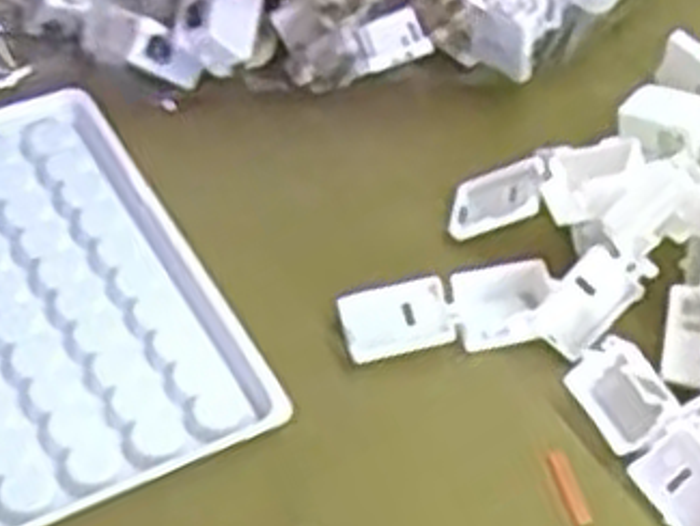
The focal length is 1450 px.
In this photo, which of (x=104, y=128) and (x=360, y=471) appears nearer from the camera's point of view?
(x=360, y=471)

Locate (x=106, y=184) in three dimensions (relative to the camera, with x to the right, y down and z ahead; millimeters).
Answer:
(-65, -21, 401)

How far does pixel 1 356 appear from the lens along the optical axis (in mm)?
365

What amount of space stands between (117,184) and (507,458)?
0.13 metres

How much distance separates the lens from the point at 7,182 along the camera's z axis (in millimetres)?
401

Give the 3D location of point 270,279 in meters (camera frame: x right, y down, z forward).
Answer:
(-0.021, 0.004, 0.389)

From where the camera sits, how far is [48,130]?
0.41m

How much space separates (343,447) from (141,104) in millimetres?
133

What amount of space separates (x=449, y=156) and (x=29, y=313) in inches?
4.93

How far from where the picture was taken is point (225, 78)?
42.0 centimetres

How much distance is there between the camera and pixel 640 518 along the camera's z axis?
34.1cm

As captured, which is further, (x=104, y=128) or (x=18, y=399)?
(x=104, y=128)

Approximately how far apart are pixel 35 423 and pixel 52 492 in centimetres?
2.0

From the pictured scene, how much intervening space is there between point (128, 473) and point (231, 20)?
131 millimetres

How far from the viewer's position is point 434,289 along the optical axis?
0.38 meters

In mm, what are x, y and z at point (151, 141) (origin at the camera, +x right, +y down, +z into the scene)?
(-56, -35, 427)

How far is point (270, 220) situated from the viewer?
406 millimetres

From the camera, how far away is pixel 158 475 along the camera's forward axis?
1.130 ft

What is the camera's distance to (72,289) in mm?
378

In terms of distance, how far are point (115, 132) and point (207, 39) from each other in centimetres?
4.3
